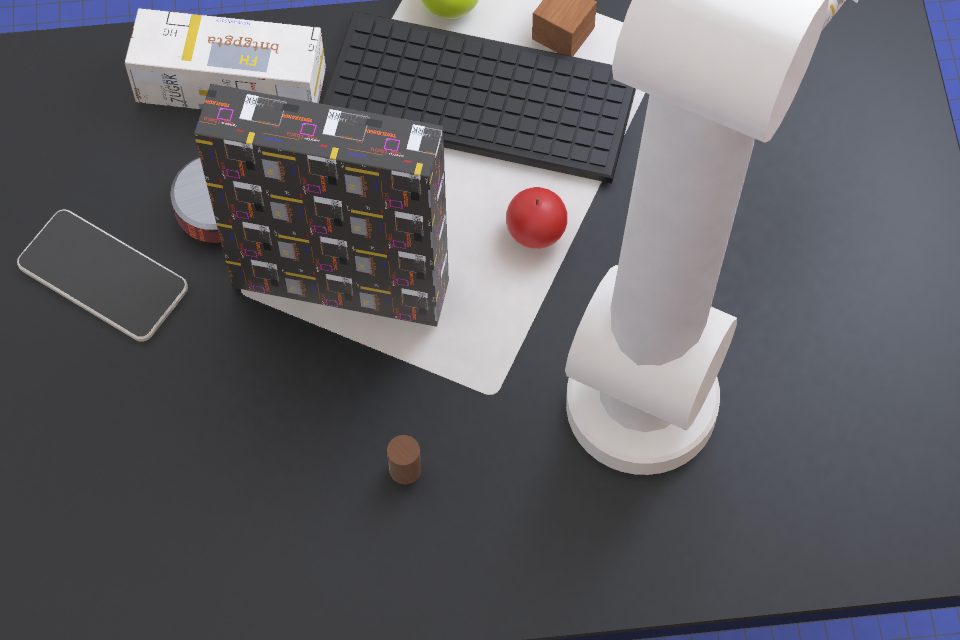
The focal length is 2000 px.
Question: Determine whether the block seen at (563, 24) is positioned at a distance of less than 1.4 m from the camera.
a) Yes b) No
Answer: b) No

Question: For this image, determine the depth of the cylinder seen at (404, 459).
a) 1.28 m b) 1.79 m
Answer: b) 1.79 m

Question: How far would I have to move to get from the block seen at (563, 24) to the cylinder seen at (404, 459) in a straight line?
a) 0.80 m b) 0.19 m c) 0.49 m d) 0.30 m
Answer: c) 0.49 m

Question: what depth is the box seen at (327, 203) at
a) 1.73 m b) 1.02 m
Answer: a) 1.73 m

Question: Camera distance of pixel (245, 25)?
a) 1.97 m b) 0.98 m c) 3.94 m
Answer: a) 1.97 m

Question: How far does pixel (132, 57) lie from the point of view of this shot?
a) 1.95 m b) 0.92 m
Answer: a) 1.95 m

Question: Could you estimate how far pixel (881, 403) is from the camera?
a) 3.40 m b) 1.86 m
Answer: b) 1.86 m

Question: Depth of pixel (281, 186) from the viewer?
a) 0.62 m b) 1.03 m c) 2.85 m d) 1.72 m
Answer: d) 1.72 m

